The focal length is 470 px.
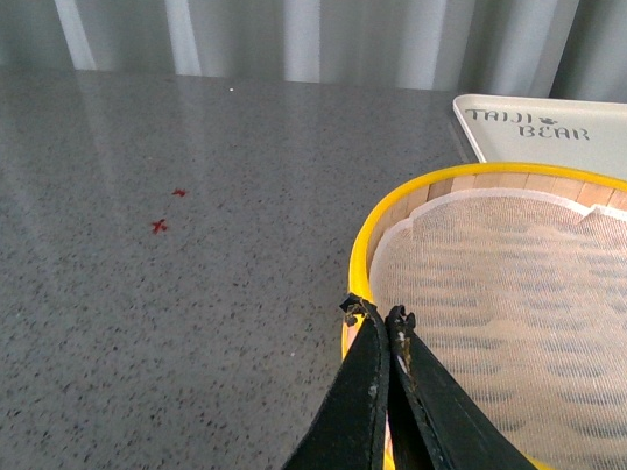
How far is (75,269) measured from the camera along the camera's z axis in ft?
0.99

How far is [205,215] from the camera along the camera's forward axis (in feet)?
1.17

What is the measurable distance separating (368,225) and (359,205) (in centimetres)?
13.9

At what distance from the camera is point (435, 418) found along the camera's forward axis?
0.07 metres

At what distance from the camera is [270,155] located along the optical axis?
443 millimetres

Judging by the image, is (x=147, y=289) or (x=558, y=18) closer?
(x=147, y=289)

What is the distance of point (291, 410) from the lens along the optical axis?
0.22 metres

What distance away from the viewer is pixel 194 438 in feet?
0.69

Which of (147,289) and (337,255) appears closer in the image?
(147,289)

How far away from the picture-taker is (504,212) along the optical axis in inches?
11.68

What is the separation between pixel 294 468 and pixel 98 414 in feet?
0.64

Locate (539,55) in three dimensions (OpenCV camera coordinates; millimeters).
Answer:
(280, -223, 560)

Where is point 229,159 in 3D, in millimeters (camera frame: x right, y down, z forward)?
(-78, -70, 435)

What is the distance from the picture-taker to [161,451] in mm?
205

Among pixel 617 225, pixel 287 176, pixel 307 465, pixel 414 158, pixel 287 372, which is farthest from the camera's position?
pixel 414 158

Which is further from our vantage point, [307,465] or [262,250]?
[262,250]

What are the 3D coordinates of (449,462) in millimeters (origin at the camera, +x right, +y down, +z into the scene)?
(18, 30, 60)

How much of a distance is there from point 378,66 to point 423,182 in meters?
0.40

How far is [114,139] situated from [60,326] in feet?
0.85

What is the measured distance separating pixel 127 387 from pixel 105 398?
0.034ft

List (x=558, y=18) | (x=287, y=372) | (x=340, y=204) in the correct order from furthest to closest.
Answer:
(x=558, y=18) > (x=340, y=204) > (x=287, y=372)

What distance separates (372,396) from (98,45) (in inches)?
26.50

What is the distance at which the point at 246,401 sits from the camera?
0.23 m
